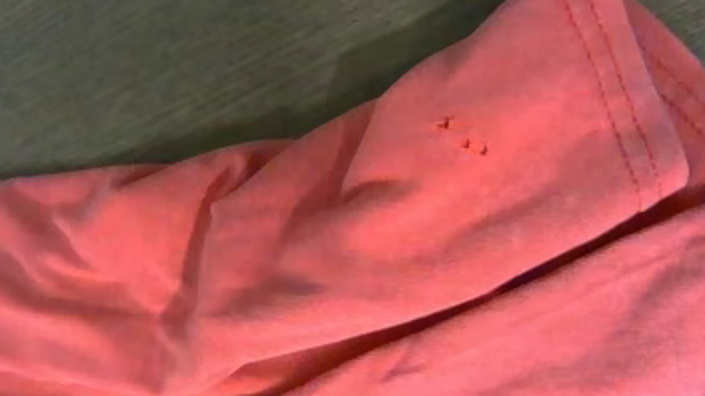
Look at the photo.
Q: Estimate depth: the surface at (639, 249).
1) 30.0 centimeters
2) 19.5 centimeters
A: 2) 19.5 centimeters
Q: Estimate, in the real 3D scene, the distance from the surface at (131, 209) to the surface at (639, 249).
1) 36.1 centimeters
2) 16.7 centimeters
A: 2) 16.7 centimeters
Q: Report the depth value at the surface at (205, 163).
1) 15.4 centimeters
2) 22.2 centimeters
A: 2) 22.2 centimeters
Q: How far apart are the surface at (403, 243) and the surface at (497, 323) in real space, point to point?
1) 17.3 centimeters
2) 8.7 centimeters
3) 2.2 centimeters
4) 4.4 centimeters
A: 4) 4.4 centimeters
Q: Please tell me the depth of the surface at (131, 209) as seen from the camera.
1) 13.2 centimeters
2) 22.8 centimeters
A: 2) 22.8 centimeters
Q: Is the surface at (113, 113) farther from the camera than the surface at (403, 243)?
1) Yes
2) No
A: 1) Yes
